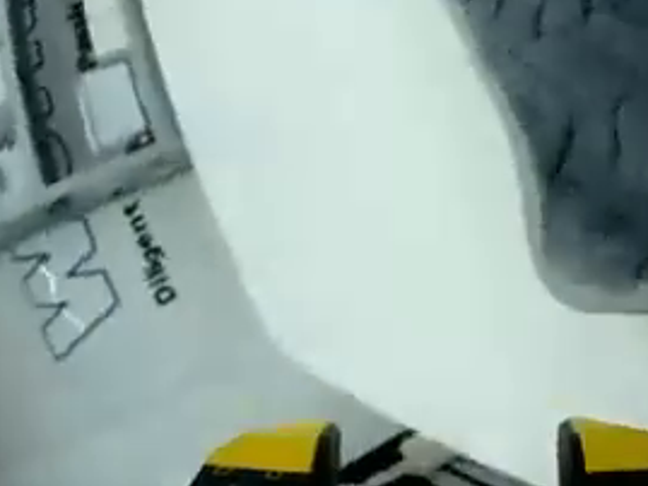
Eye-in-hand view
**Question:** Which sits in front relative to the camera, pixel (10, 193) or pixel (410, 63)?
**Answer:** Pixel (410, 63).

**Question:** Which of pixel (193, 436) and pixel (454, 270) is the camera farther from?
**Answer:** Pixel (193, 436).

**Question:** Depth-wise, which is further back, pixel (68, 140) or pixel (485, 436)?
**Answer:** Pixel (68, 140).

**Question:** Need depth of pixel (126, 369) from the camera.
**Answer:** Approx. 7.6 ft.

